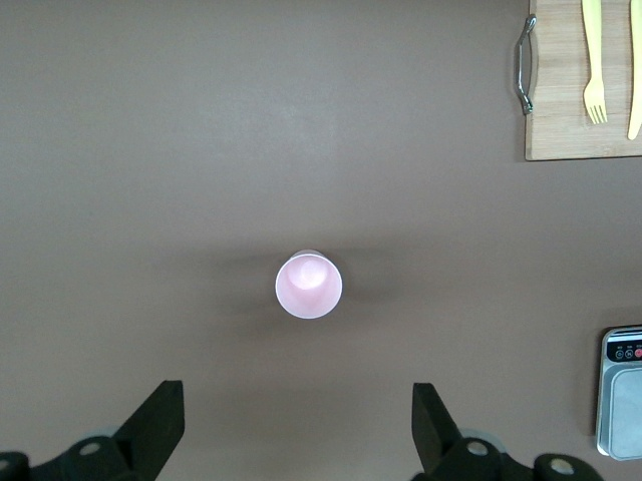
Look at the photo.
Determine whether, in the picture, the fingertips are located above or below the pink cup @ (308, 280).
below

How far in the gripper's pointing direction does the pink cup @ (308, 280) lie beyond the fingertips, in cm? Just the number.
35.8

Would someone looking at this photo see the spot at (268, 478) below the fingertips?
yes

